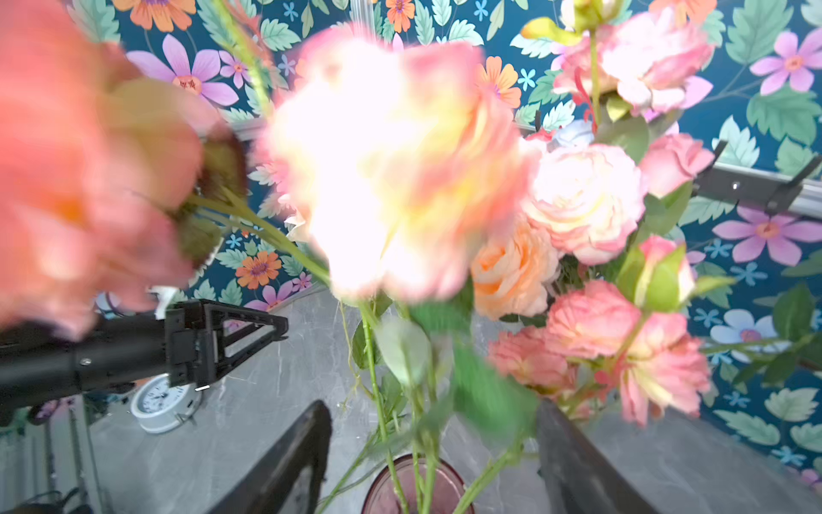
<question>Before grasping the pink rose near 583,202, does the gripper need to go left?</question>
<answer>no</answer>
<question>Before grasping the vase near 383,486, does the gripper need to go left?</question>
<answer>yes</answer>
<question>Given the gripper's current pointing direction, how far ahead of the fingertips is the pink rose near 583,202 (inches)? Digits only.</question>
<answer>4.3</answer>
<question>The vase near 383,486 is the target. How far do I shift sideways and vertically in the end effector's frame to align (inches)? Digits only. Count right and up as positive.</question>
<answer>[-1.5, -8.2]</answer>
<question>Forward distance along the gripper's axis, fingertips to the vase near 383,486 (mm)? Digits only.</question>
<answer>82</answer>
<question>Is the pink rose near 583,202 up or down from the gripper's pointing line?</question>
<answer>up</answer>
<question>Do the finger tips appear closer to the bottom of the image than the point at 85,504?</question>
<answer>no</answer>
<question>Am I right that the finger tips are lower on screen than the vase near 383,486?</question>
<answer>no</answer>
